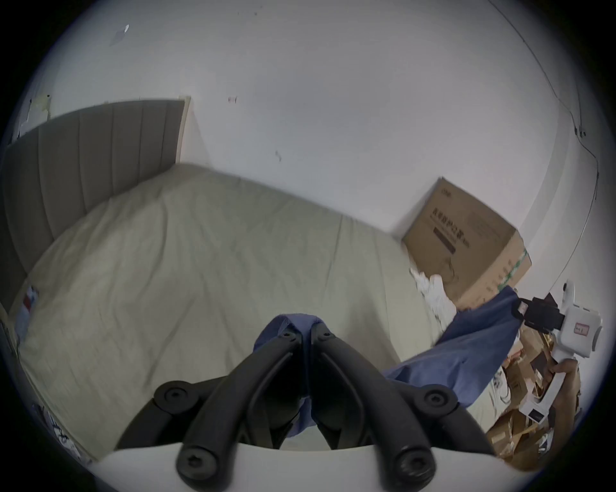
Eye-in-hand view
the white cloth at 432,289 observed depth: 690 millimeters
